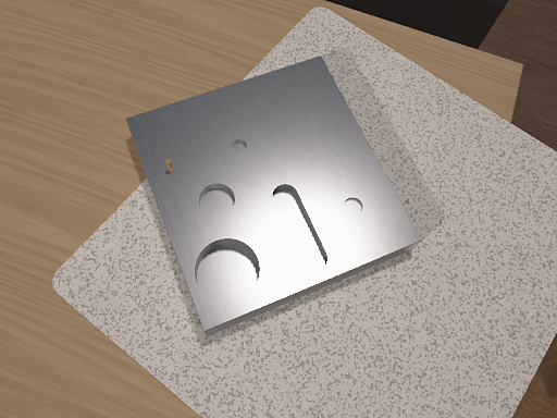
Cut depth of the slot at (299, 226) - 13 mm
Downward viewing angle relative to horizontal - 68 degrees
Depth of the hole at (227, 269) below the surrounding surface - 20 mm
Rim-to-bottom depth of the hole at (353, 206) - 5 mm
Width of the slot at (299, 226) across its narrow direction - 23 mm
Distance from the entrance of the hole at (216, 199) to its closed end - 11 mm
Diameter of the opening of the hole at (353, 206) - 17 mm
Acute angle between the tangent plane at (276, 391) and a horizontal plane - 0 degrees
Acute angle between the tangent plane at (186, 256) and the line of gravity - 90 degrees
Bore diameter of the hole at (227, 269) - 55 mm
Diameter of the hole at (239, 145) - 14 mm
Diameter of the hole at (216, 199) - 32 mm
